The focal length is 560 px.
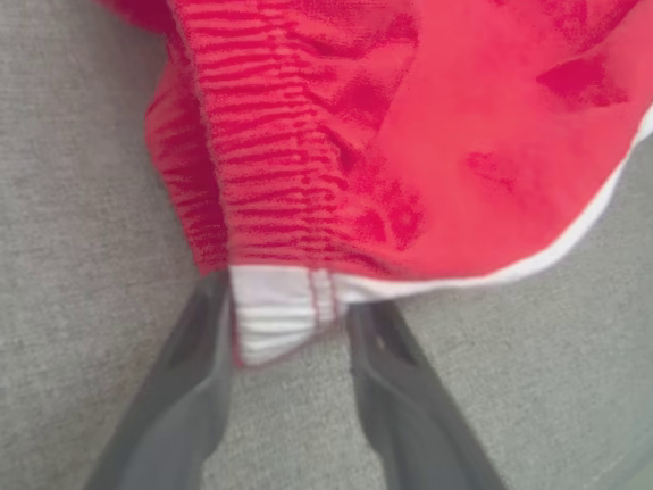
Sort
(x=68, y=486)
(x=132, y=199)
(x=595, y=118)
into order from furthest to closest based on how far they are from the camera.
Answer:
(x=595, y=118), (x=132, y=199), (x=68, y=486)

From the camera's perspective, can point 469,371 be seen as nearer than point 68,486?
No

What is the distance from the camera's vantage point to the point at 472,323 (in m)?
0.173

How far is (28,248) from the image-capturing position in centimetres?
11.0

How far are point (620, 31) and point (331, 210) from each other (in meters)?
0.152

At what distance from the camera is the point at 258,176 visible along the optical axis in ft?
0.342

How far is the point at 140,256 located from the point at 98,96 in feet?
0.132

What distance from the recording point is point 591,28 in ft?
0.700

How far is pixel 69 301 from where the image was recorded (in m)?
0.111

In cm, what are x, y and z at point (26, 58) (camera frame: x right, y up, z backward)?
(-6.8, 4.2, -12.2)

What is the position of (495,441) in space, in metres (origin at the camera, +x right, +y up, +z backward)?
(0.049, -0.058, -0.165)

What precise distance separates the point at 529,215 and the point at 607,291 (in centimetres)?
10.0

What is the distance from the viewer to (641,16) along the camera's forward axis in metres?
0.203

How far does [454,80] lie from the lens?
17.5cm

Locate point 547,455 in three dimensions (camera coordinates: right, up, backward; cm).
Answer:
(6.9, -6.6, -17.7)

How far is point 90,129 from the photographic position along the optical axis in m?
0.125

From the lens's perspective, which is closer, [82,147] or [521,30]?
[82,147]

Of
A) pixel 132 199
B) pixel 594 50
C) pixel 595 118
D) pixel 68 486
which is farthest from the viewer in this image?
pixel 594 50

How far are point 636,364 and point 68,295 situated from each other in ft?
0.674

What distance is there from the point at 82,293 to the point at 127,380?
0.066 feet

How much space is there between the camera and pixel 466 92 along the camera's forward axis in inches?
6.87

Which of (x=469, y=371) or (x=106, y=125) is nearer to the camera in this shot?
(x=106, y=125)

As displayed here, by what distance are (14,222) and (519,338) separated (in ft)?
0.491
